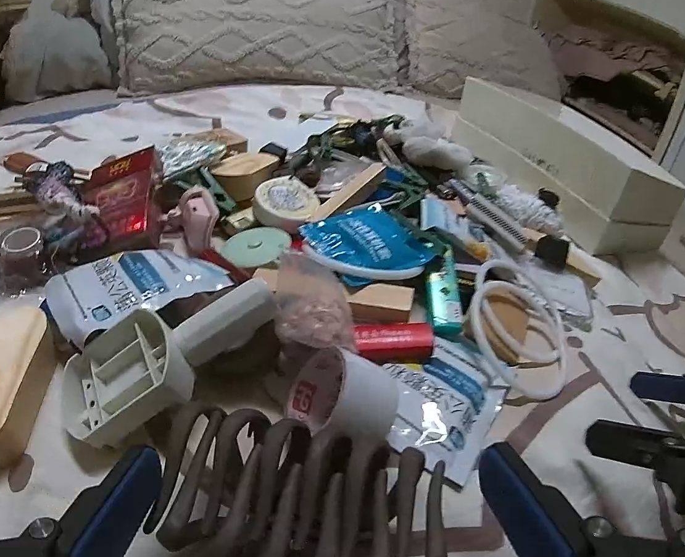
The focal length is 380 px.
Please report the distance between the lens and point (416, 377). In inches, please.
7.2
Please report the distance between the lens and the cream box @ (561, 167). In inches, please.
15.6
Please report the distance between the lens and the white tape roll @ (345, 393). In inches, please.
5.1
Please report the distance between the lens and point (95, 188). In inches, please.
8.9
Please report the distance between the lens and the cream plastic holder @ (123, 383). In inches, please.
5.4
Please report the distance between the lens and point (333, 262). In inches, please.
8.6
How far is point (432, 441) from where the picture was taken, in inches?
6.1
